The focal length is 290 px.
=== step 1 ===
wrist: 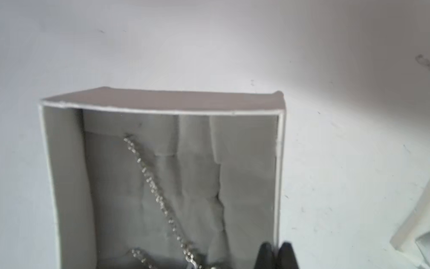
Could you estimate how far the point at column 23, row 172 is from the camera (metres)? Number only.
0.373
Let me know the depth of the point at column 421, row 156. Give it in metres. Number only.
0.200
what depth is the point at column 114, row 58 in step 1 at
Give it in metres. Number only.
0.337
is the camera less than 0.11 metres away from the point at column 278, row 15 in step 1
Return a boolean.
false
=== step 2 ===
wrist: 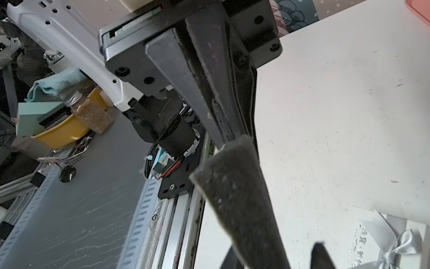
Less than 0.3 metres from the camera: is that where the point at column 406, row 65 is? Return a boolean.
false
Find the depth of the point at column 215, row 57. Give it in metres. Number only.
0.149
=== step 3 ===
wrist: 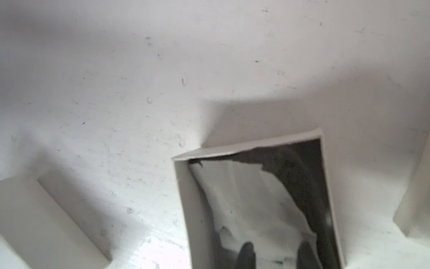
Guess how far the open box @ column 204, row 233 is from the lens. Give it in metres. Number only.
0.156
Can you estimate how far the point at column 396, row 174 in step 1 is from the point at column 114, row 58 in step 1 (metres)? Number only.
0.301
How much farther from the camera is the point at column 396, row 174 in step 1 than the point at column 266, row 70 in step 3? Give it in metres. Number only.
0.053
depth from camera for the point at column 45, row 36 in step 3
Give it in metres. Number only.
0.204
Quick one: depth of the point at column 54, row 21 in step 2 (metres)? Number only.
0.429
